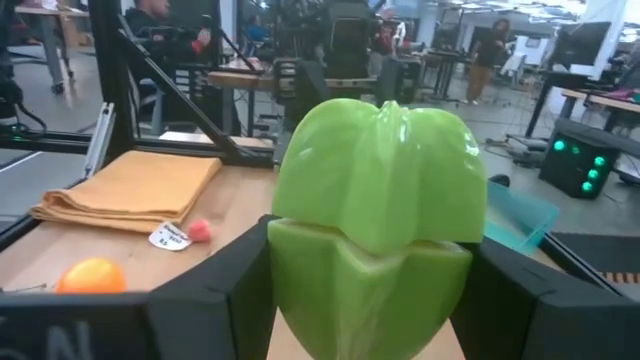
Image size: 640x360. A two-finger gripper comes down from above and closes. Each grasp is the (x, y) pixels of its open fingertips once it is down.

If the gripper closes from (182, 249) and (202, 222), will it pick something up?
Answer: Yes

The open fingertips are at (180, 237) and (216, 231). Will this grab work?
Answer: Yes

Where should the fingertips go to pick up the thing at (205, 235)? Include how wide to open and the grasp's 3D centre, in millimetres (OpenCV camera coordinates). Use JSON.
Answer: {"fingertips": [[182, 239], [214, 230]], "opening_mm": 43, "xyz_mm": [-160, 78, 432]}

